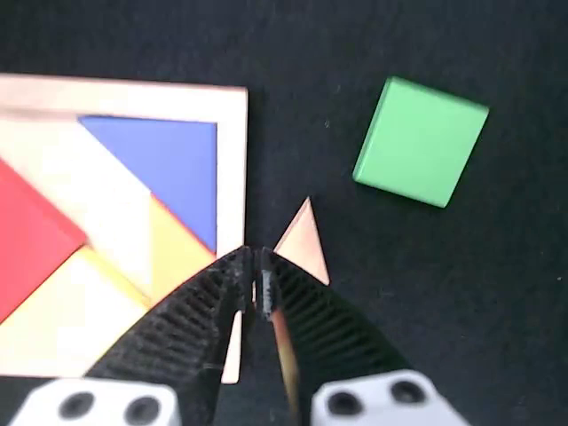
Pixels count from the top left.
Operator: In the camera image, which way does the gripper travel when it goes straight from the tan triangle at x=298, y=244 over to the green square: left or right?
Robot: Right.
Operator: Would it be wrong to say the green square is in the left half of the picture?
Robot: Yes.
